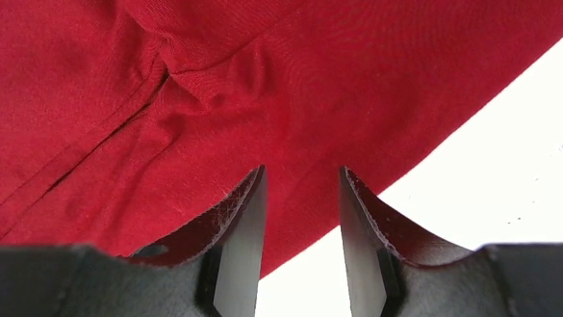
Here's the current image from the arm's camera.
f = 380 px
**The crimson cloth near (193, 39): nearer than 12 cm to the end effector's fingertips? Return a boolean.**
True

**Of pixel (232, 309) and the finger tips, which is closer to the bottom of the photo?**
Pixel (232, 309)

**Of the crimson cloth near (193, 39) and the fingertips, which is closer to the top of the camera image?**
The crimson cloth near (193, 39)

